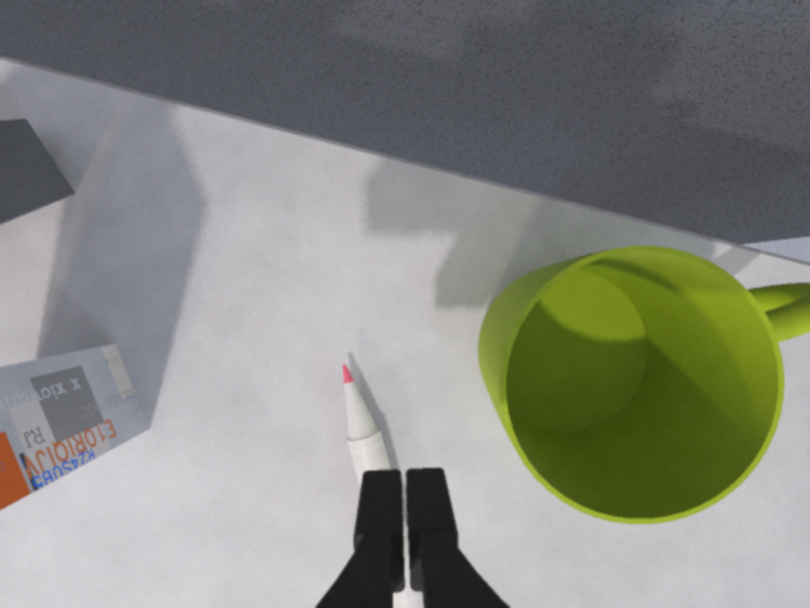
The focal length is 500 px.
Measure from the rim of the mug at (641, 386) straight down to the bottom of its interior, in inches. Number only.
2.9
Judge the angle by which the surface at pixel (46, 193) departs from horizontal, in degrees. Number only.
90
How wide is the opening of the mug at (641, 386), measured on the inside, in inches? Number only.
2.9
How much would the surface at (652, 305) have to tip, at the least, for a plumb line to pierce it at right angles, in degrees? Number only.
87
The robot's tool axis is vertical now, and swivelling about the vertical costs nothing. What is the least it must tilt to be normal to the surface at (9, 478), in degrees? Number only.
90
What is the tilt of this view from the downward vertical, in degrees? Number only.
3
